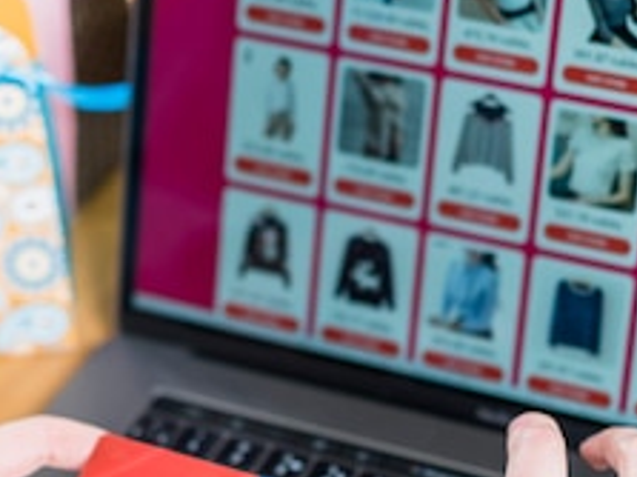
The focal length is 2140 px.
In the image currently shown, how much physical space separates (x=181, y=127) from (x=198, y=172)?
26 millimetres

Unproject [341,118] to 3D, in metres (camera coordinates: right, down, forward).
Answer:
(0.01, -0.06, 1.12)

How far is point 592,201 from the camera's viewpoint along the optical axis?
109cm

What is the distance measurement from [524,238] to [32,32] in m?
0.31

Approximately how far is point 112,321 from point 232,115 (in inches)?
6.0

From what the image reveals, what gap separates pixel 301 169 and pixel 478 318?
0.40ft

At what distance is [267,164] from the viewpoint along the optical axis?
1.14 metres

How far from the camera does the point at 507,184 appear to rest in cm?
110

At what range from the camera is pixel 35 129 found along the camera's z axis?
115 cm

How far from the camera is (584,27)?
1.06 m

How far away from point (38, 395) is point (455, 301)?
0.23 meters

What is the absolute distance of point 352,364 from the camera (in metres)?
1.15

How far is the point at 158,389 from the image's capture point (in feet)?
3.77

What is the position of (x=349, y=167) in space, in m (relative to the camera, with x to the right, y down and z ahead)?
(0.02, -0.04, 1.13)

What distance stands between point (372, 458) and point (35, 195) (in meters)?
0.24

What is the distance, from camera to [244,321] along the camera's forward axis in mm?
1169

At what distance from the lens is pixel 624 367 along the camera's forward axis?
3.61 ft

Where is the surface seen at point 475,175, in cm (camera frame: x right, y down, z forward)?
(8, -3, 110)
